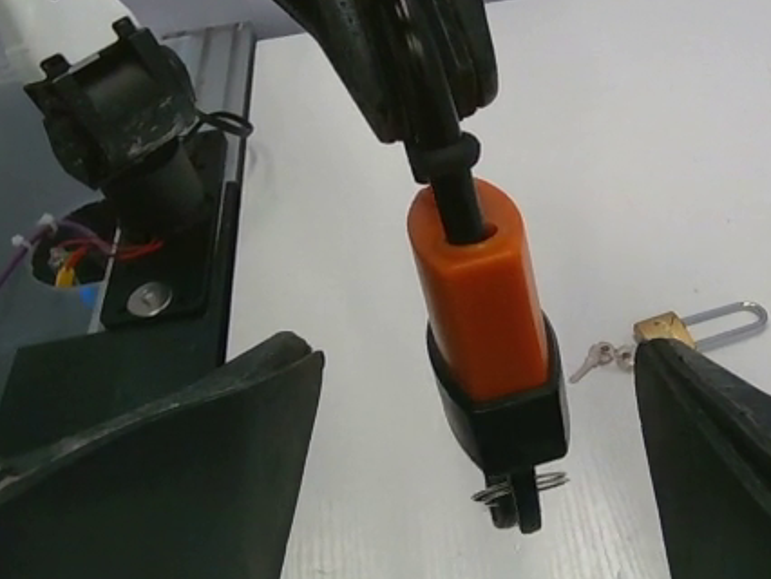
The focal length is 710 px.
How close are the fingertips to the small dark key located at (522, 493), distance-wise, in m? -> 0.030 metres
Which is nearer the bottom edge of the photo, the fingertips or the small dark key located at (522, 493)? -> the small dark key located at (522, 493)
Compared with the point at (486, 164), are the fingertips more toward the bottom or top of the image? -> bottom
